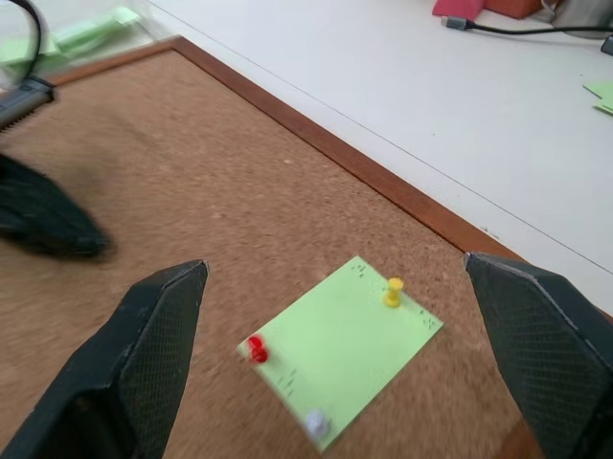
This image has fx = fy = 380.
**Question:** Let me know the depth of pixel x=228, y=138. Report lengths in inches.
**Answer:** 9.8

**Question:** In terms of distance to the camera, which is greater: pixel x=470, y=270 or pixel x=462, y=212?
**Answer:** pixel x=462, y=212

**Question:** camera to pixel x=336, y=307 distance pls
Report lengths in inches.
**Answer:** 6.6

**Question:** how far pixel x=462, y=212 from pixel x=228, y=312
Report lengths in inches.
**Answer:** 6.1

**Question:** What's the z-distance of pixel x=228, y=312 from the camera? Report lengths in inches.
**Answer:** 6.5

